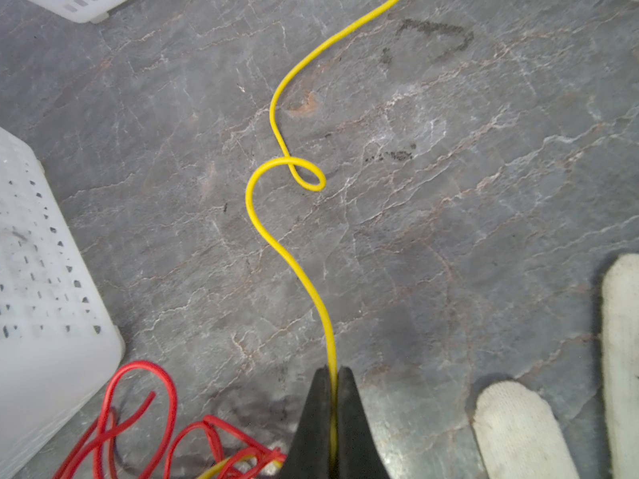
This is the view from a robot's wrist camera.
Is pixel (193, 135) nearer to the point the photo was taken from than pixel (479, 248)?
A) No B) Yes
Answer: A) No
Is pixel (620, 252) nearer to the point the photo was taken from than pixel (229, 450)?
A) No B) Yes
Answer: B) Yes
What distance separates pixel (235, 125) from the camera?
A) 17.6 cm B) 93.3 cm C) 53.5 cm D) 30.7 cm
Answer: A) 17.6 cm
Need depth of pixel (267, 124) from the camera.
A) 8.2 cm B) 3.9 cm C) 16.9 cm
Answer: C) 16.9 cm
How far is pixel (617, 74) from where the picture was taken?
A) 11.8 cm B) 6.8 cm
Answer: A) 11.8 cm
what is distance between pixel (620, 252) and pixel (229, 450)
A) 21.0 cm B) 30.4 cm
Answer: A) 21.0 cm
